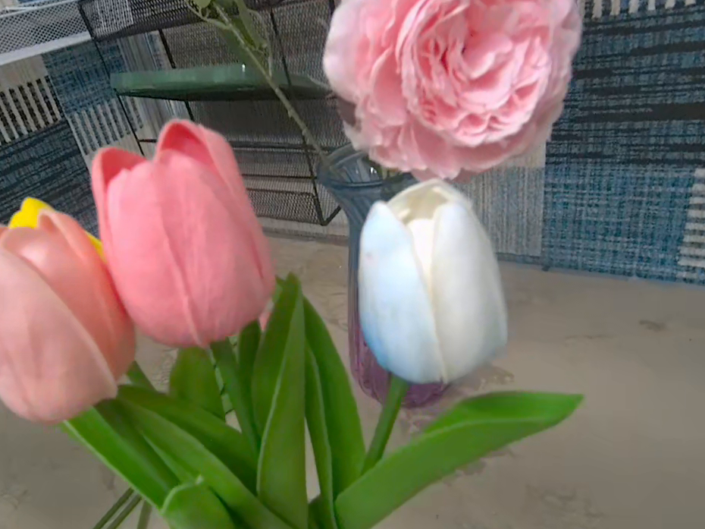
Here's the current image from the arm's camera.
The bloom located at 431,297 width? Use m. No need to be exact. Leave out the unit.

0.03

Tell me the distance from the camera to the bloom located at 431,297. Use m. No need to be exact. Leave out the unit.

0.11

distance camera the light pink tulip located at 52,322
Use m. No need to be exact. Leave out the unit.

0.10

